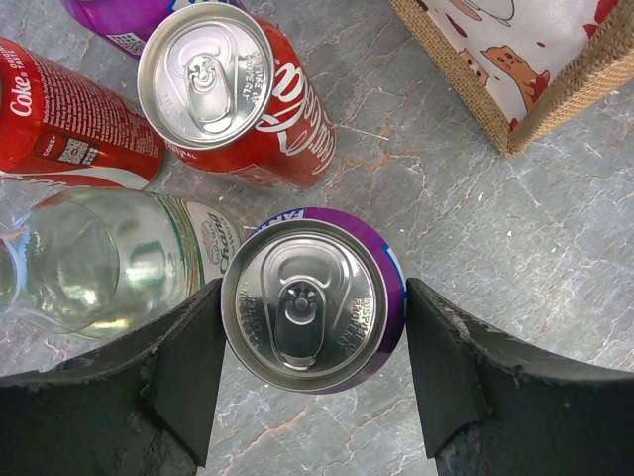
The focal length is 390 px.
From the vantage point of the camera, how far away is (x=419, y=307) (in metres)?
0.122

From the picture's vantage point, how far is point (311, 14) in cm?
24.8

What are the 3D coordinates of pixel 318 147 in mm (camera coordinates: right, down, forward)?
(-2, -45, 196)

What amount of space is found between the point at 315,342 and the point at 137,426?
0.062m

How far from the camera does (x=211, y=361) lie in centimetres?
11.7

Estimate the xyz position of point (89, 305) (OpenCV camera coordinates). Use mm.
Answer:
(-84, 25, 138)

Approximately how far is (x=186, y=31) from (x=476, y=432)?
0.155 metres

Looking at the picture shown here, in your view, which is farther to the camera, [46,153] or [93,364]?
[46,153]

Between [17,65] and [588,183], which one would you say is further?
[588,183]

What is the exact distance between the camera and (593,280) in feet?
0.719

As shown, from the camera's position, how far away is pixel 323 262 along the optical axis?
0.125 metres

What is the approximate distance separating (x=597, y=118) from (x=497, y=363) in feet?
0.693

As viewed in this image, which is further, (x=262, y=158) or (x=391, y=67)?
(x=391, y=67)

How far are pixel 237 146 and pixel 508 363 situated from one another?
0.370 ft

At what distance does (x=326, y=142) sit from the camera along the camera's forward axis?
206 millimetres

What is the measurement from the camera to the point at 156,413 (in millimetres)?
78

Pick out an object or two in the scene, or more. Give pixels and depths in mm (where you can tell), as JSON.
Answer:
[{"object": "clear glass bottle", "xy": [99, 268]}, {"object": "Coke can", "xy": [68, 129], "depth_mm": 185}, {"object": "upright purple can", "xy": [306, 312], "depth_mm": 124}]

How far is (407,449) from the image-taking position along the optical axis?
23.9cm
